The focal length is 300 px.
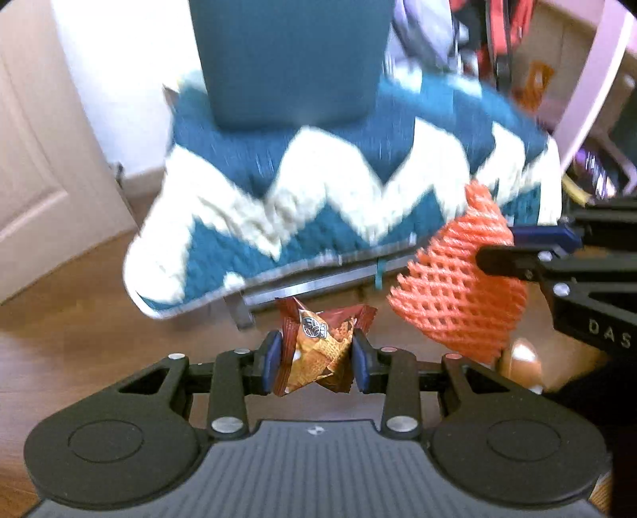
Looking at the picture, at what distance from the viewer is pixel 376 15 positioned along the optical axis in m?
0.203

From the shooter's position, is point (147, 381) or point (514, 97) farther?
point (514, 97)

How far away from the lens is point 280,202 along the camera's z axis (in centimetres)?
31.0

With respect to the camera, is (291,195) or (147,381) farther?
(291,195)

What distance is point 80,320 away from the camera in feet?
1.868

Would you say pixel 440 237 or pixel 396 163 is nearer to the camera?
pixel 440 237

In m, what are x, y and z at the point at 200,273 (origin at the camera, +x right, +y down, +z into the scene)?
(-0.138, 0.009, 0.342)

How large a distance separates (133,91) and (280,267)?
23.48 inches

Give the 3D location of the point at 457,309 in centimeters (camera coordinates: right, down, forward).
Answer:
(7.9, 2.4, 14.9)

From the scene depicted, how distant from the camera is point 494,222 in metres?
0.142

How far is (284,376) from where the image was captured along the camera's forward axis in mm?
132

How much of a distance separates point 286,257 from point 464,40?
558 mm

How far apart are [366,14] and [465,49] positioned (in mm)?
395

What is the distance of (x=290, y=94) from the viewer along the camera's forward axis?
0.869 feet

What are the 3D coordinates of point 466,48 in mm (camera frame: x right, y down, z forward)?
(305, -437, 422)

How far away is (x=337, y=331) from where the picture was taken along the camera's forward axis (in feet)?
0.454

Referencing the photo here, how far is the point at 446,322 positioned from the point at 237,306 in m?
0.424

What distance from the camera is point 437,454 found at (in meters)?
0.047

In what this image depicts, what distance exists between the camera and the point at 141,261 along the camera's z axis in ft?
0.942

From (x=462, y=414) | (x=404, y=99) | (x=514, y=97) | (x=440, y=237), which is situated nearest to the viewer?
(x=462, y=414)

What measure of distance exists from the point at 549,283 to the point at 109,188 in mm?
805

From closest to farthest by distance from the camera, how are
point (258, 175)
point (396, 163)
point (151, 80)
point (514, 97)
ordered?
point (258, 175)
point (396, 163)
point (151, 80)
point (514, 97)

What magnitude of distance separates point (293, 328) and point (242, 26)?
25.2 centimetres
